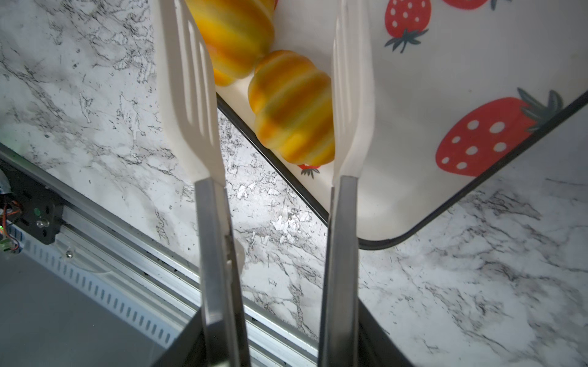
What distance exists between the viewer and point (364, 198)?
0.186 m

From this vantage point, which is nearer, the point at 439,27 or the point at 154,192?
the point at 439,27

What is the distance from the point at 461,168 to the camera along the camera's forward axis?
16.2 cm

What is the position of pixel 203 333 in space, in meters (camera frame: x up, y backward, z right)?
(-0.046, -0.064, -0.025)

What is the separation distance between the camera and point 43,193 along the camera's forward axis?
0.262m

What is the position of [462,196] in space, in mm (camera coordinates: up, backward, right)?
(-14, -160, 138)

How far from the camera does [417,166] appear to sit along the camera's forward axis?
17.3 centimetres

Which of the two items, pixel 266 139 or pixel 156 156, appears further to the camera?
pixel 156 156

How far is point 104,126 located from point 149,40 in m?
0.107

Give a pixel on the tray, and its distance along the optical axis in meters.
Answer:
(446, 63), 0.157 meters

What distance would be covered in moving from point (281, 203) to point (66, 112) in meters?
0.275

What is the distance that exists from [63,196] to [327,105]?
35.0cm

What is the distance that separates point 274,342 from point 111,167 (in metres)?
0.273

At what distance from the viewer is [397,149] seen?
6.86 inches

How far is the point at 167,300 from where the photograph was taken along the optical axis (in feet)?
0.863

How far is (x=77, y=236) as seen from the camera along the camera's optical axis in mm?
276

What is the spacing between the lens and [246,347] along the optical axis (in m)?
0.069

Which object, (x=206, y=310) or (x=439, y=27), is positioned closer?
(x=206, y=310)
